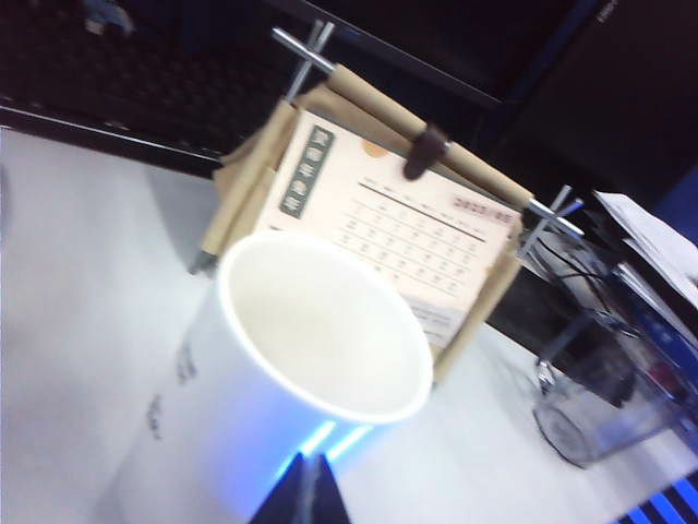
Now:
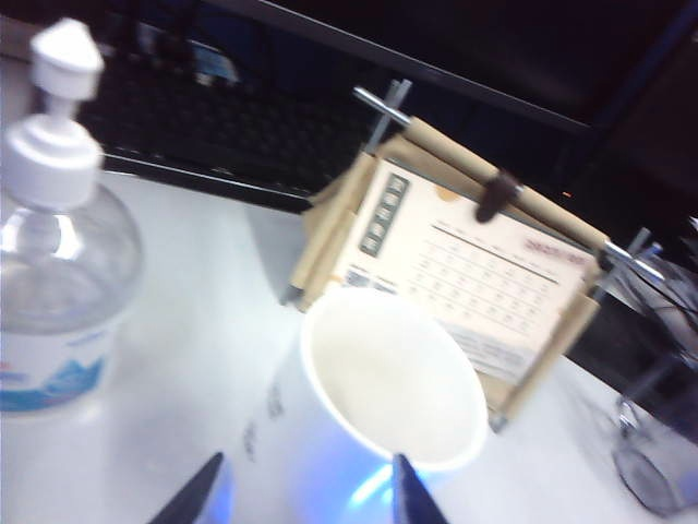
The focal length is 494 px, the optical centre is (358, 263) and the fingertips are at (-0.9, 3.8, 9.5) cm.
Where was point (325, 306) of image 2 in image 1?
[247, 247]
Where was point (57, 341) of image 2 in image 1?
out of view
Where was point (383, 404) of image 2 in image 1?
[314, 365]
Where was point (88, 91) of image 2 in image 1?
out of view
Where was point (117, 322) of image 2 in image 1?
out of view
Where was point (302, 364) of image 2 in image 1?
[221, 311]
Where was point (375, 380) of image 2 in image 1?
[305, 339]
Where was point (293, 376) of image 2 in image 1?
[208, 327]
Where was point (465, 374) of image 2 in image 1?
[407, 323]
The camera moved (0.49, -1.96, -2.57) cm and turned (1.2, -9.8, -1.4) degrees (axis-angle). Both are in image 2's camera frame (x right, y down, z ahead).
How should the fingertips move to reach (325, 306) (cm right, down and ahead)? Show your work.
In image 1: (247, 247)
Lens distortion: small
Corrected for the turn = (247, 247) rotated by (-1.2, 9.8, 1.4) degrees = (334, 256)
Parallax in y = 256 − 306 = -50 px
Pixels from centre = 256 − 263 = -7 px
Depth = (focal length × move down − pixels from centre × move ahead) ÷ parallax = (494 × (-1.96) − (-7) × (-2.57)) ÷ (-50) = (-968.24 − 17.99) ÷ (-50) = -986.23 ÷ (-50) = 19.7 cm
Right of the camera = (x − centre x) × depth ÷ focal length = (325 − 358) × 19.7 ÷ 494 = -1.3 cm
Down from the camera = (y − centre y) × depth ÷ focal length = (306 − 263) × 19.7 ÷ 494 = 1.7 cm
From the fingertips = (right, down, depth) − fingertips = (-1.3, 1.7, 19.7) − (-0.9, 3.8, 9.5) = (-0.4, -2.1, 10.2) cm
Between the fingers? no
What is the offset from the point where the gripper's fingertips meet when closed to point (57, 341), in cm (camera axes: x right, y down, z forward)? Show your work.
In image 1: out of view, so can't triangulate
Depth ≈ 20.5 cm
Right of the camera = (x − centre x) × depth ÷ focal length = (57 − 358) × 20.5 ÷ 494 = -12.5 cm
Down from the camera = (y − centre y) × depth ÷ focal length = (341 − 263) × 20.5 ÷ 494 = 3.2 cm
From the fingertips = (right, down, depth) − fingertips = (-12.5, 3.2, 20.5) − (-0.9, 3.8, 9.5) = (-11.6, -0.6, 11.0) cm
Between the fingers? no
